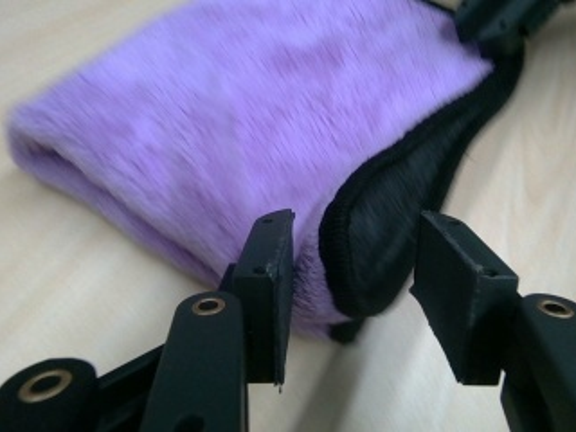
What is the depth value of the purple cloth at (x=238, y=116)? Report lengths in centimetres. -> 16.2 cm
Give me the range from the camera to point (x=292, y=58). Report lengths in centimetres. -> 18.5 cm
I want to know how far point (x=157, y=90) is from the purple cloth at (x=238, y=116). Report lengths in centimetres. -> 3.5 cm
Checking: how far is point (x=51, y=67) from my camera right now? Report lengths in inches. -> 7.7 in
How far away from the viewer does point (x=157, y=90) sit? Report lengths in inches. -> 6.5 in
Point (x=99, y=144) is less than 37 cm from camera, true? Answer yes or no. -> yes
